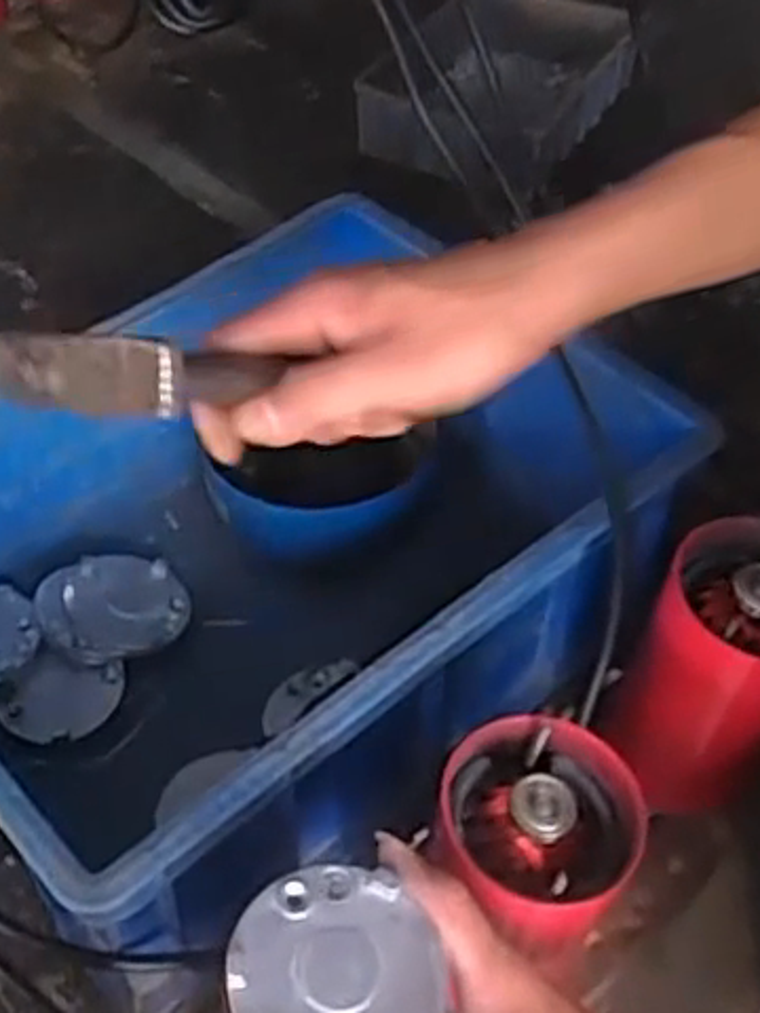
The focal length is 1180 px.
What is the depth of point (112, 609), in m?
0.687
